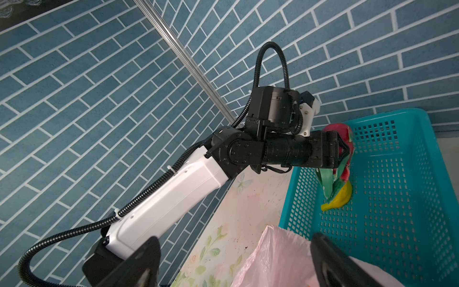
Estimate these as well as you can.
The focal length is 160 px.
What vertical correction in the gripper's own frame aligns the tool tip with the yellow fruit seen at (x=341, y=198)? The up/down offset of the yellow fruit seen at (x=341, y=198) from the tool axis, in the end effector's frame, is 19.5 centimetres down.
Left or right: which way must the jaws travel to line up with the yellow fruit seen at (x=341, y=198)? For alignment with the yellow fruit seen at (x=341, y=198), the direction of travel is right.
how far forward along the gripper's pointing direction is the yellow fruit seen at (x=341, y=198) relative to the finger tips The approach-axis offset between the TCP and the yellow fruit seen at (x=341, y=198) is 24.6 centimetres.
